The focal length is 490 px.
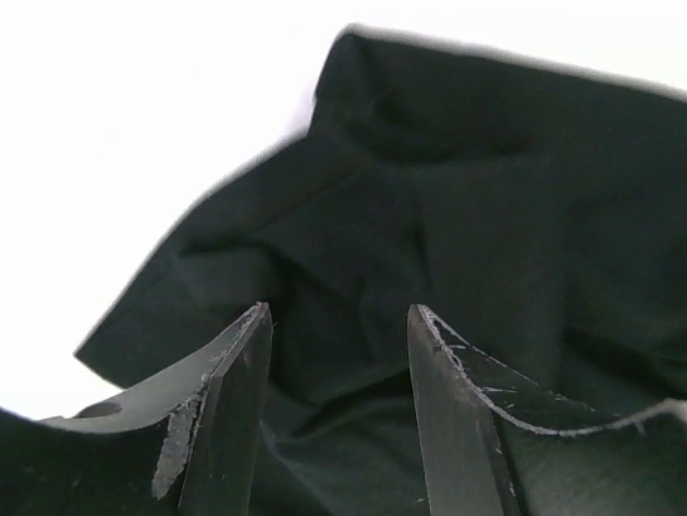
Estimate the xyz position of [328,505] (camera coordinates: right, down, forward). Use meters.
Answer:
(-0.007, 0.110, 0.219)

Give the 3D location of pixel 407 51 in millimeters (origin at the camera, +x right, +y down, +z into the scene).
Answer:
(28, -89, 212)

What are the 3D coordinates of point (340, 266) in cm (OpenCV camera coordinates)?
(-0.1, 0.3, 18.3)

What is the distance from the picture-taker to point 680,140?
198mm

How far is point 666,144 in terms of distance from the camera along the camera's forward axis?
0.199 meters

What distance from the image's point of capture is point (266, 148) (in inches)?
8.96

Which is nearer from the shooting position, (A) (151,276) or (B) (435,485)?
(B) (435,485)

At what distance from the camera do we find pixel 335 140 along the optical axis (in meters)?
0.173

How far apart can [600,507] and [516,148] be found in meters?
0.182

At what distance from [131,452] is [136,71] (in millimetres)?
223

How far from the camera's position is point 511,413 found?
7.1 cm

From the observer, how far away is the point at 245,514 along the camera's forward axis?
0.368 ft

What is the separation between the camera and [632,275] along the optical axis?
196 millimetres

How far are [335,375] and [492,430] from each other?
12.4cm

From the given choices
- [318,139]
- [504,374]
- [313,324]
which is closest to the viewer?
[504,374]

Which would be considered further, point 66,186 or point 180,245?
point 66,186

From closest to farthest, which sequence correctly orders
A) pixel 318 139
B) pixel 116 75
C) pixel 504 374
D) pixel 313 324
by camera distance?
pixel 504 374, pixel 318 139, pixel 313 324, pixel 116 75

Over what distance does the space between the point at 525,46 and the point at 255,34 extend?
118mm

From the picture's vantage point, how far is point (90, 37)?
233 mm

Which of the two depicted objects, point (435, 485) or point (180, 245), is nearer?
point (435, 485)

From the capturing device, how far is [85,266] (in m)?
0.248

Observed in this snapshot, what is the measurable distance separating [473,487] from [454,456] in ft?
0.041

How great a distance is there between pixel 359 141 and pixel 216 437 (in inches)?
4.82
